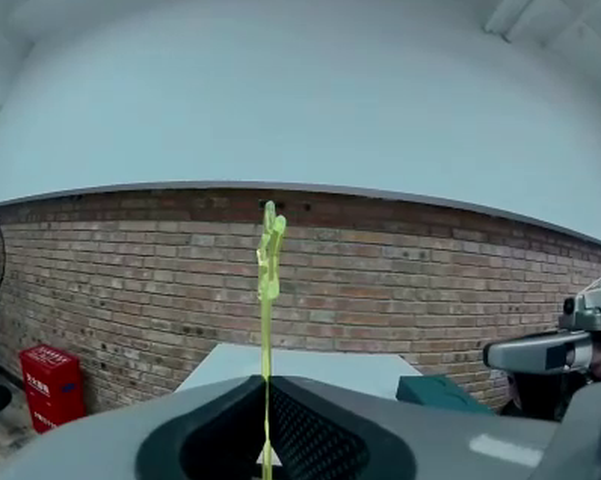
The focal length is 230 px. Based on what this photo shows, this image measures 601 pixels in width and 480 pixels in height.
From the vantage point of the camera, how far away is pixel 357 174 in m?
0.879

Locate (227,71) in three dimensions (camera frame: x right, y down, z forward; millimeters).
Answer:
(-304, -788, 908)

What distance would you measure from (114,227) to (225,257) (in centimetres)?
63.2

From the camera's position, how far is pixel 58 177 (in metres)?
0.799

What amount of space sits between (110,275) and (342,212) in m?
1.160

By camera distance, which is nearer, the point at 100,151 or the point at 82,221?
the point at 100,151

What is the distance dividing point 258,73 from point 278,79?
3.81 inches

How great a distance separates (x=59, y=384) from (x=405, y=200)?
184.4 centimetres

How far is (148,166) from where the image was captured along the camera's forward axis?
0.834m

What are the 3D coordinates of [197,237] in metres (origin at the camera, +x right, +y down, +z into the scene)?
(-0.456, -0.018, 0.945)

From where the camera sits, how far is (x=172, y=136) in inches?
33.75

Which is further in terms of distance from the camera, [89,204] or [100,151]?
[89,204]

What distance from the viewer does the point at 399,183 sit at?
2.912ft

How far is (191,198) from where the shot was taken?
3.169 feet

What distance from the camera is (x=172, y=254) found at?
3.041 feet

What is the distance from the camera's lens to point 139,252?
91.6 centimetres
